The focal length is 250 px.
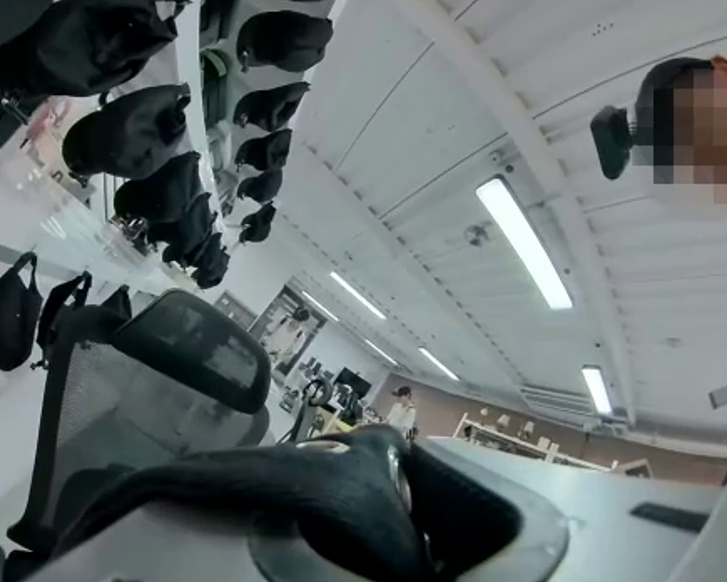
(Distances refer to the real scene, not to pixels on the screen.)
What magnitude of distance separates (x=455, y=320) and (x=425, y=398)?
284.5 centimetres

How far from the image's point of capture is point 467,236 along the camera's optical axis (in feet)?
5.92

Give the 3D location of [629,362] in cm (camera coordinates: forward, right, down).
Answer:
(186.3, 298.2, 75.6)

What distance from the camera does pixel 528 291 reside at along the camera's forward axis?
2351 mm

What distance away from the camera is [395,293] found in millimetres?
4406

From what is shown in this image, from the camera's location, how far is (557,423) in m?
3.26

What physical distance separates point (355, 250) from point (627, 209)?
345.9 cm

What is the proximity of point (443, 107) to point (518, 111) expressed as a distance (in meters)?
0.55

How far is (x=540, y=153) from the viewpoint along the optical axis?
1.22 meters

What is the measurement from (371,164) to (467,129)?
1.07 m

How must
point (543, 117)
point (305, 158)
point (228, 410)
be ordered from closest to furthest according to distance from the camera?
1. point (228, 410)
2. point (543, 117)
3. point (305, 158)

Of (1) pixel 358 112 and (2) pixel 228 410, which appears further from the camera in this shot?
(1) pixel 358 112

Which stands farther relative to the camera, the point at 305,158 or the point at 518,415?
the point at 518,415

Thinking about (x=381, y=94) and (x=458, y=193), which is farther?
(x=458, y=193)

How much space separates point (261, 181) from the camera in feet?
3.85

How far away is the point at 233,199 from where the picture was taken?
1.52 m

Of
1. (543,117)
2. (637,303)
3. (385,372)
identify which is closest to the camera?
(543,117)

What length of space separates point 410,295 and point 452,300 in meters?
0.87

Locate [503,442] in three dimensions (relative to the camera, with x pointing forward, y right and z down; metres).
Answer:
(3.566, 2.433, 2.682)

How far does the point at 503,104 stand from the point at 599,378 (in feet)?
9.15

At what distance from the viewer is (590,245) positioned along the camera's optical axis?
55.82 inches

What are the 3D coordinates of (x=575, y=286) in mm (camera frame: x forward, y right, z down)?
(1864, 1953, -77)

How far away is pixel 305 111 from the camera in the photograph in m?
2.31
